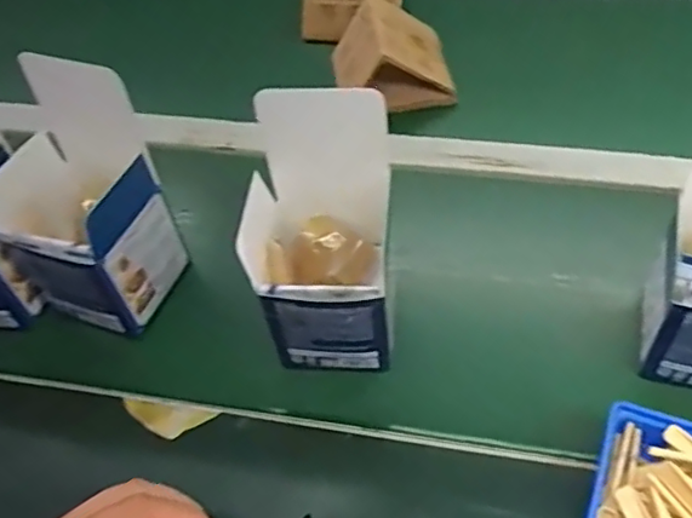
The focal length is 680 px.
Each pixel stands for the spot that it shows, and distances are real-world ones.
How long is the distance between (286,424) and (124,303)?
0.14 m

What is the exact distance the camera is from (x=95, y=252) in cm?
45.9

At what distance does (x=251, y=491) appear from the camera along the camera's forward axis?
18.08 inches

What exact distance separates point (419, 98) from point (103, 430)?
0.39m

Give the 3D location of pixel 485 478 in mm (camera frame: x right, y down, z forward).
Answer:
(91, 144, 440)

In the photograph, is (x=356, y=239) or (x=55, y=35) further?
(x=55, y=35)

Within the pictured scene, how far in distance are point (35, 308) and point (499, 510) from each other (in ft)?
1.21

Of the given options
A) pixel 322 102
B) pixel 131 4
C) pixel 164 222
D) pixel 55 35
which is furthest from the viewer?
pixel 55 35

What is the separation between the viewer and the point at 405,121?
667 millimetres

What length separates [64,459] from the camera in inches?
19.13

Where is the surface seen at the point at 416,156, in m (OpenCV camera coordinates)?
(0.061, -0.089, 0.588)

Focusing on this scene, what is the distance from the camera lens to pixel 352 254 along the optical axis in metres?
0.45

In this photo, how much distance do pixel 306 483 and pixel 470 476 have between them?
0.358ft

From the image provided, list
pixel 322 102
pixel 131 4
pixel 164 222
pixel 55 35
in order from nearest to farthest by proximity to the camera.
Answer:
pixel 322 102
pixel 164 222
pixel 131 4
pixel 55 35

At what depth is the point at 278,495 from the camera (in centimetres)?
45.5

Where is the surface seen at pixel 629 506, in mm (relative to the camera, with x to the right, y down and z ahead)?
(162, 142, 381)

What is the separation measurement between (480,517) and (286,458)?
13.3 centimetres

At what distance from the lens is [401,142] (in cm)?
58.0

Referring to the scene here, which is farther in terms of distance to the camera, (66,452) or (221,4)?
(221,4)

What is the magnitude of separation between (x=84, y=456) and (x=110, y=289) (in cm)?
12.1

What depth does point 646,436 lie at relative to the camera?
16.05 inches

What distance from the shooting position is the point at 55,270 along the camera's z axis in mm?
470

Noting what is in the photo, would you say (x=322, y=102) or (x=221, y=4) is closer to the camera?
(x=322, y=102)
